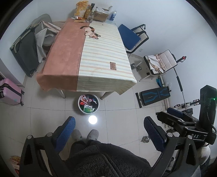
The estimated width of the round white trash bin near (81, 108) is 0.253 metres.
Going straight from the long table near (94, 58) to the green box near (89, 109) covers 0.550 metres.
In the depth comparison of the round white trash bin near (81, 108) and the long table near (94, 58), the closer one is the long table.
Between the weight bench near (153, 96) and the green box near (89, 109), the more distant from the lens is the weight bench.
